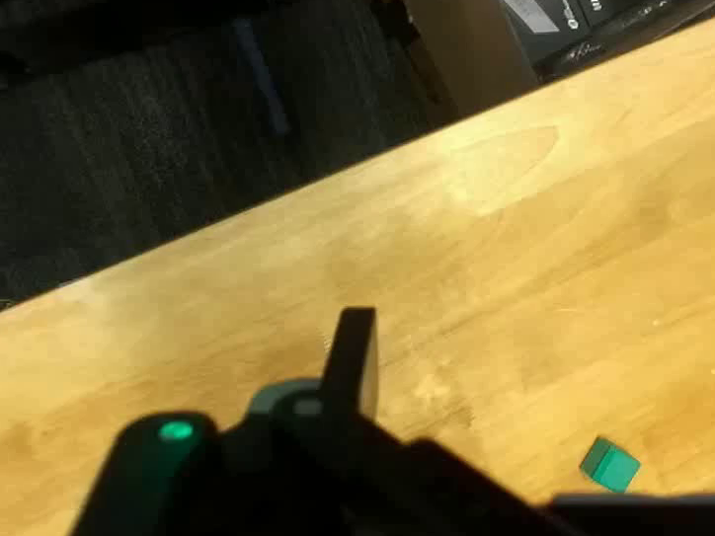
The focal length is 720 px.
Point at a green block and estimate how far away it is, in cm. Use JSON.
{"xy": [612, 468], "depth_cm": 60.0}
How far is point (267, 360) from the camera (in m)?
0.53
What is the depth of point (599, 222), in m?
0.58
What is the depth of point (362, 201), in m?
0.53
